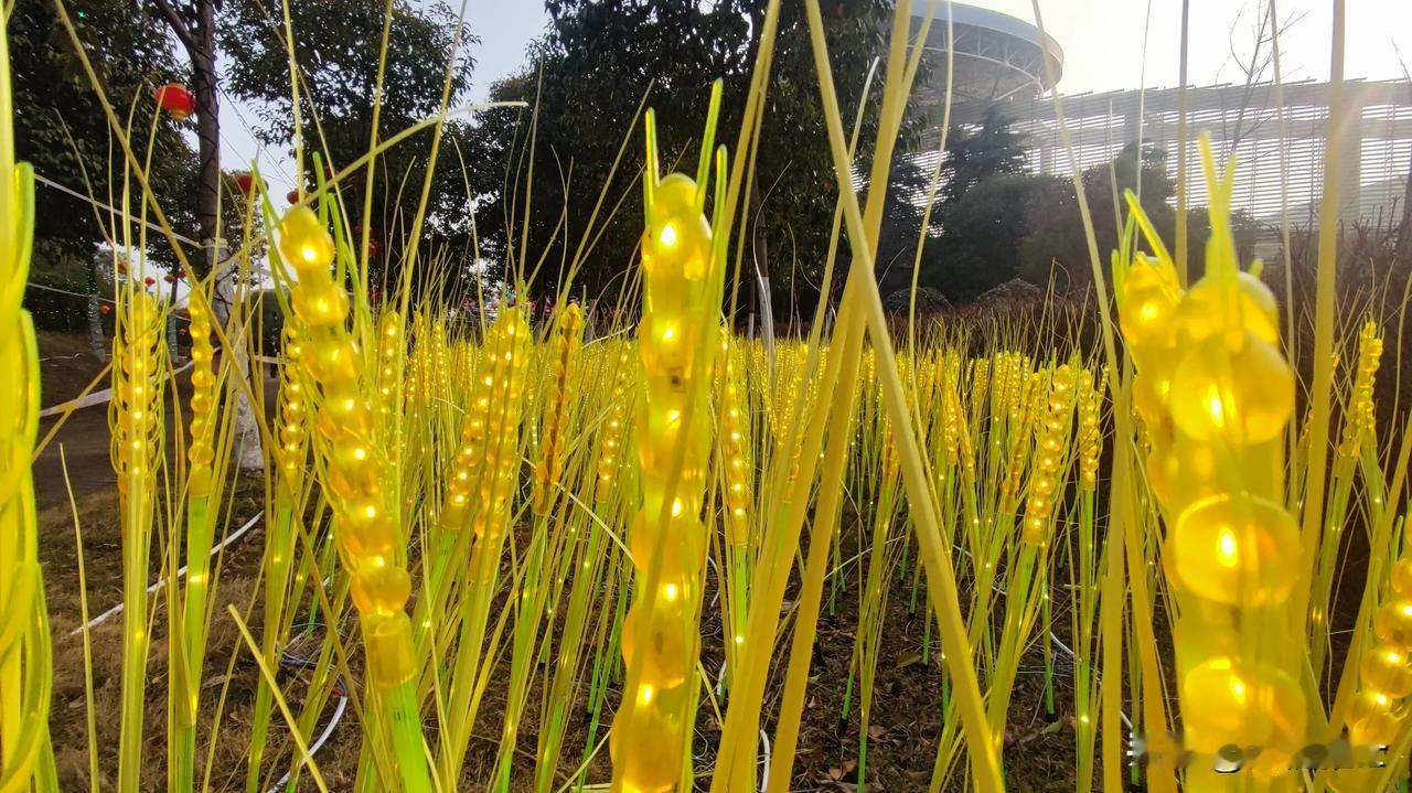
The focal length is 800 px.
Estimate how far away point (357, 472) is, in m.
0.345
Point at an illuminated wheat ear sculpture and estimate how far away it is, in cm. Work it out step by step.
Pixel: (1219, 489)
Opposite edges: (1201, 145), (1259, 777)
Span in pixels = √((1259 - 1201)² + (777 - 145)²) = 635 px
Real span ≈ 21.0 cm
Depth = focal length × real span / span in pixels = 800 × 21.0 / 635 = 26.5 cm
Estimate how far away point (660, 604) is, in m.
0.305
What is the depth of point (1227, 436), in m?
0.264
